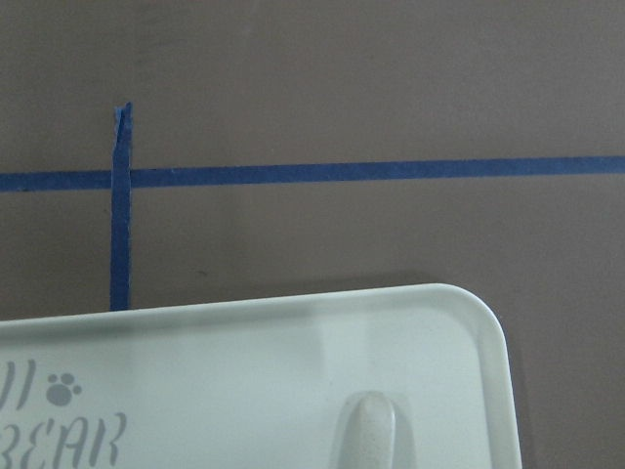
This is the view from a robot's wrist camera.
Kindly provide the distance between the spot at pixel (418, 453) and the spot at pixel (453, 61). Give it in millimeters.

As the crow flies, the spot at pixel (418, 453) to the spot at pixel (453, 61) is 208 millimeters.

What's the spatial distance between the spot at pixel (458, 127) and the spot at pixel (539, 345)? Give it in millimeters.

Measured in 3D, the distance from the spot at pixel (458, 127) to the spot at pixel (539, 345) is 123 millimeters.

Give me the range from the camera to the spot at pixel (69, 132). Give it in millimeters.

The photo places the spot at pixel (69, 132) at a depth of 232 millimeters.

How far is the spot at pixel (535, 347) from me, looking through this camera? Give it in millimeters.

Looking through the camera, the spot at pixel (535, 347) is about 235 millimeters away.

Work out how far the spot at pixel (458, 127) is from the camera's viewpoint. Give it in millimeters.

From the lens, the spot at pixel (458, 127) is about 247 millimeters away.

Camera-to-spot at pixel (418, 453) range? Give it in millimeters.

The depth of the spot at pixel (418, 453) is 222 millimeters.

